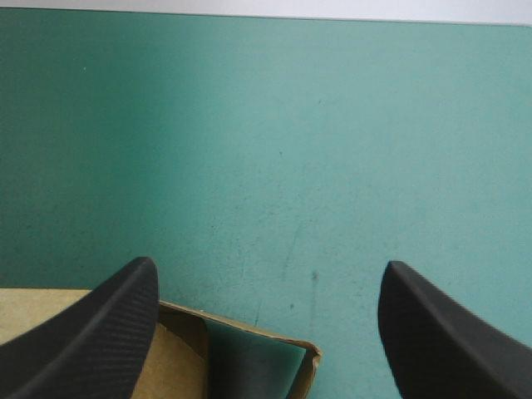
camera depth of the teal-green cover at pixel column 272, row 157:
47.4 cm.
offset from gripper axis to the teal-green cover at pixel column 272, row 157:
Right by 0.6 cm, then down by 7.0 cm.
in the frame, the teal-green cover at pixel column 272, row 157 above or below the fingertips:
Above.
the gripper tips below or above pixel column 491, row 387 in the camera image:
Above.
